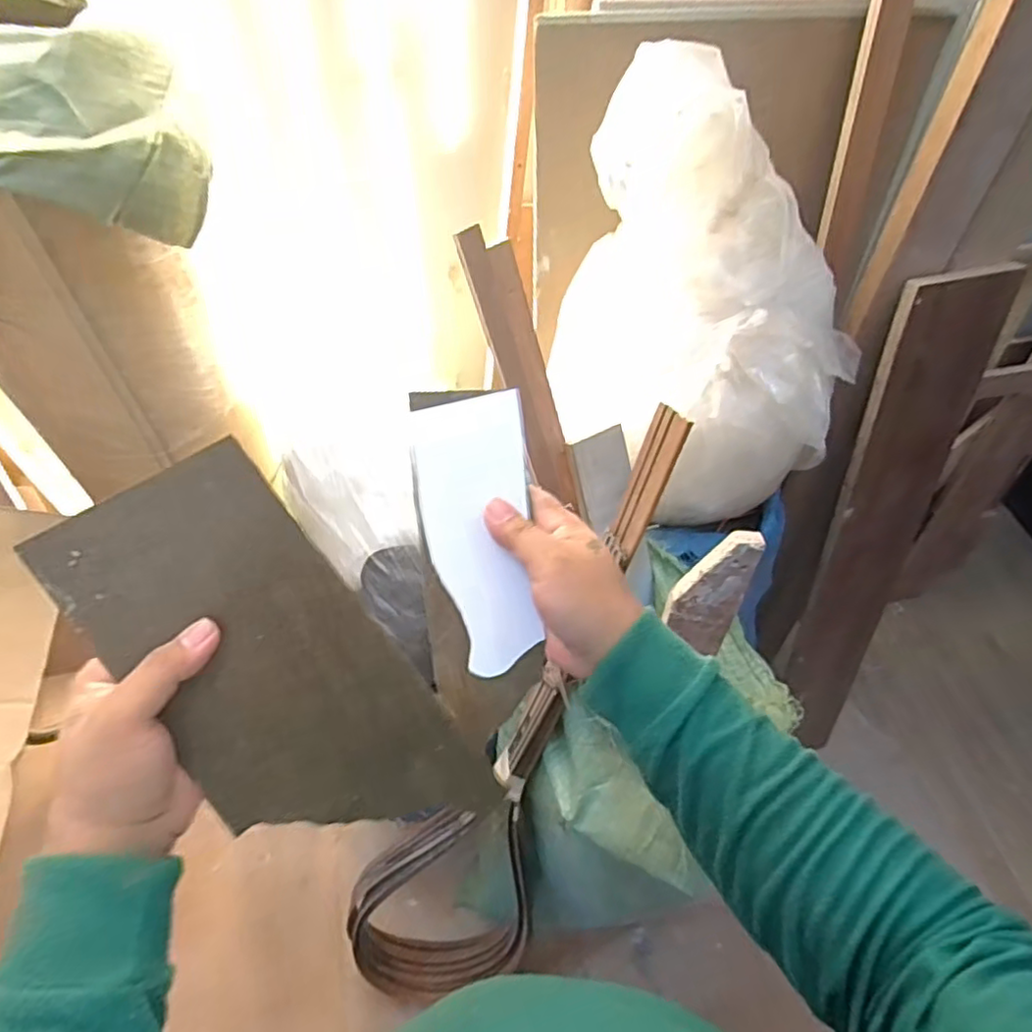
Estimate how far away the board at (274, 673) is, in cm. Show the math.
Endpoints: (146, 480), (408, 817)
True size ~ 24.6 cm
Size in the image = sqrt((408 - 146)**2 + (817 - 480)**2) = 427 px
Focal length ~ 640 px
Depth = focal length * true size / size in the image = 640 * 24.6 / 427 = 36.9 cm
